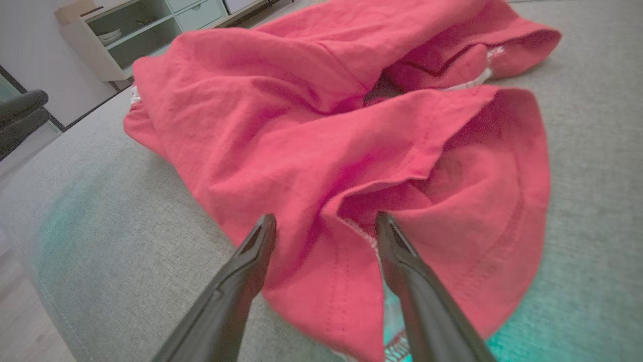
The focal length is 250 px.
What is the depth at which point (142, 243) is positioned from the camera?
176 mm

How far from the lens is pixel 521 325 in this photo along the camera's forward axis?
87 millimetres

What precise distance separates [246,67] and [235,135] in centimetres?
5.9

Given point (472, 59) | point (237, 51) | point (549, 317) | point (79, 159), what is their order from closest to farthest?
point (549, 317)
point (472, 59)
point (237, 51)
point (79, 159)

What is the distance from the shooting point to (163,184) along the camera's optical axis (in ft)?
0.659

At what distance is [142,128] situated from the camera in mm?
185

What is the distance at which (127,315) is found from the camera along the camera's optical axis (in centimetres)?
14.9

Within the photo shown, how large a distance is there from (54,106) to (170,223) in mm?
2210

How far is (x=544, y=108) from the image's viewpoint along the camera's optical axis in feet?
0.408

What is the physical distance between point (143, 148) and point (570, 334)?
1.038ft

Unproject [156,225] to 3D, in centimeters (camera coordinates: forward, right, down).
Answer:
(18.1, -12.2, 1.8)

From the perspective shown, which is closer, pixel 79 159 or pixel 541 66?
pixel 541 66

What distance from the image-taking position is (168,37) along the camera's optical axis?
1761 mm

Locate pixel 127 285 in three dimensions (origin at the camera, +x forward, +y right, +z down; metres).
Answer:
(0.161, -0.129, 0.056)

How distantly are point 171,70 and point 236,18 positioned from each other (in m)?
2.486

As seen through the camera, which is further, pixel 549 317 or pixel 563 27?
pixel 563 27

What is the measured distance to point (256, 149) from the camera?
144 mm

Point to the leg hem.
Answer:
(427, 173)
